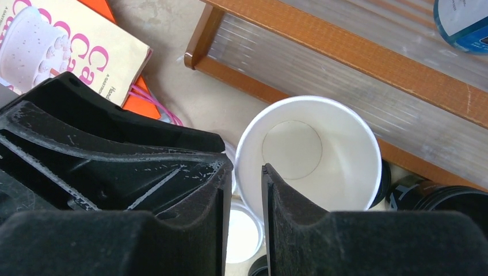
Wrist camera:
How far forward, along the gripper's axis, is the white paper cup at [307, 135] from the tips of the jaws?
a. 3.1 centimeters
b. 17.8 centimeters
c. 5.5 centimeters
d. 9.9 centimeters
c.
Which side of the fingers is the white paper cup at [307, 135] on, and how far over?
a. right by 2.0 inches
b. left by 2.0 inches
a.
